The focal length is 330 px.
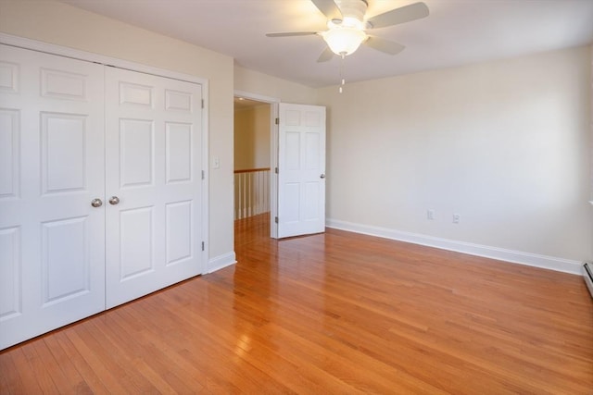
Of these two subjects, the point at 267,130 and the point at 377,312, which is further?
the point at 267,130

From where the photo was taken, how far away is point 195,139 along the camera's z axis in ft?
11.0

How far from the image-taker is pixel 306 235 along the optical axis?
5207mm

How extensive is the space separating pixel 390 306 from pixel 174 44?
10.3 feet

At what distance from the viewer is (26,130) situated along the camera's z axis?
2.19 m

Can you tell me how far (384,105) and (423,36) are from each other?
5.99 feet

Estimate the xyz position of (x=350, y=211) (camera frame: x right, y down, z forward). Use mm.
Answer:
(908, 233, 5453)

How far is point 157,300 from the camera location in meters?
2.91

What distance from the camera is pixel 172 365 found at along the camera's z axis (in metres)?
2.00

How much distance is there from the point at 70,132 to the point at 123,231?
88 cm

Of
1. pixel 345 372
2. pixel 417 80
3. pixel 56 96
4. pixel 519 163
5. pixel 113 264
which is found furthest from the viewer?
pixel 417 80

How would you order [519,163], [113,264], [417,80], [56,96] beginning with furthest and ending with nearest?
[417,80] > [519,163] > [113,264] > [56,96]

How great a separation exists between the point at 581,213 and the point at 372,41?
9.84 feet

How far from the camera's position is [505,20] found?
2715 mm

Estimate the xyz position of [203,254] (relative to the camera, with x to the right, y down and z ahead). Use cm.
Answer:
(-101, 62, 352)

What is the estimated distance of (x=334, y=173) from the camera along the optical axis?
562 cm

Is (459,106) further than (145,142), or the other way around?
(459,106)

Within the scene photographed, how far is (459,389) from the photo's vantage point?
180 cm

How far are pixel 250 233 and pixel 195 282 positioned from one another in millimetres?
2054

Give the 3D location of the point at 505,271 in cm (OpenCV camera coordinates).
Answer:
(234, 83, 364)

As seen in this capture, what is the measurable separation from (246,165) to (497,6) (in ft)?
22.1

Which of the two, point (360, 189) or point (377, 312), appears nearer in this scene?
point (377, 312)

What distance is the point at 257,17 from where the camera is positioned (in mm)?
2656
